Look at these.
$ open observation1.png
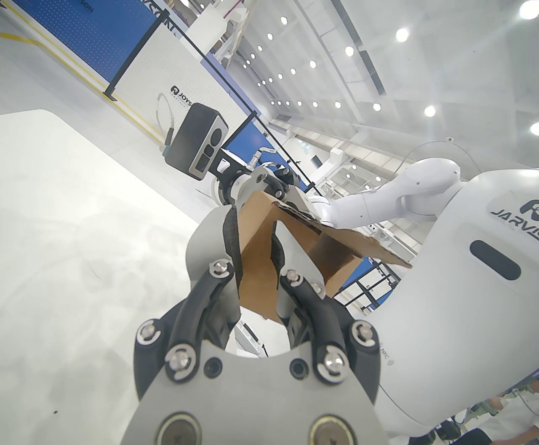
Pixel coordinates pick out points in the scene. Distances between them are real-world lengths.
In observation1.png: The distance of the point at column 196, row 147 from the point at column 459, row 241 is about 39.6 cm.
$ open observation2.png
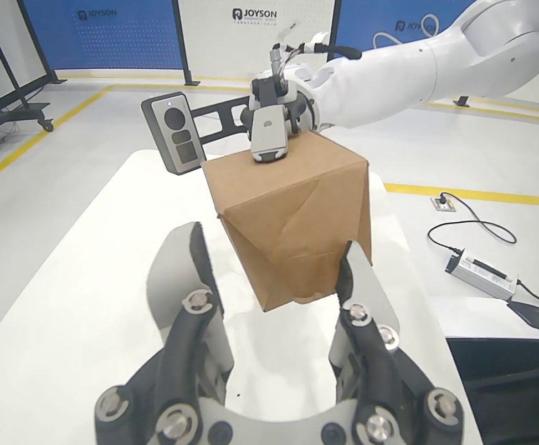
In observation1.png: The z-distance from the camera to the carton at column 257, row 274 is 14.9 cm.
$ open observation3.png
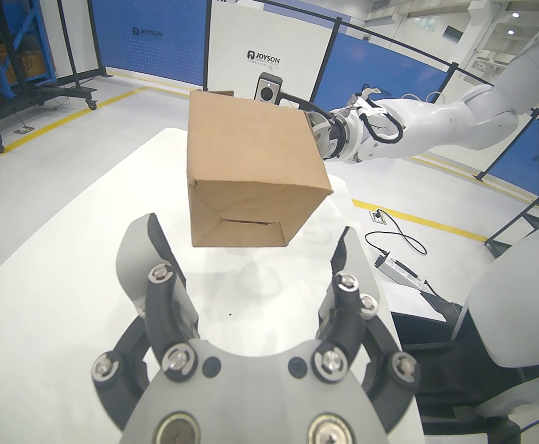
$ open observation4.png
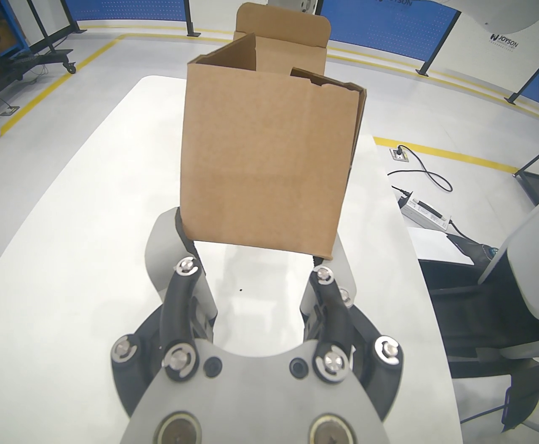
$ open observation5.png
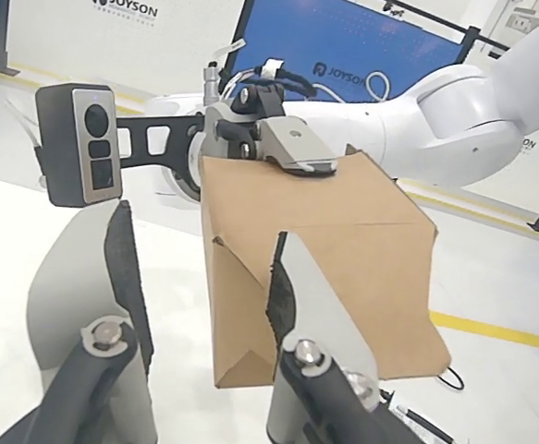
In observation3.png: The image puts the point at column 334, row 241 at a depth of 44.2 cm.
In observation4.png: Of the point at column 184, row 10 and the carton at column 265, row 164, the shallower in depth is the carton at column 265, row 164.
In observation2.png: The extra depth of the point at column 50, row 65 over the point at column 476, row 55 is 257.9 cm.
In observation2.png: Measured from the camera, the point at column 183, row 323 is 8.0 cm away.
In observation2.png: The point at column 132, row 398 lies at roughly 6.5 cm from the camera.
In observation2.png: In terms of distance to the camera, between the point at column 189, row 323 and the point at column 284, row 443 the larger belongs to the point at column 189, row 323.
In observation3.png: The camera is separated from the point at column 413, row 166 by 257.6 cm.
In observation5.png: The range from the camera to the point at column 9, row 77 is 264.6 cm.
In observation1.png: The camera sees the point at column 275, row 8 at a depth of 427.5 cm.
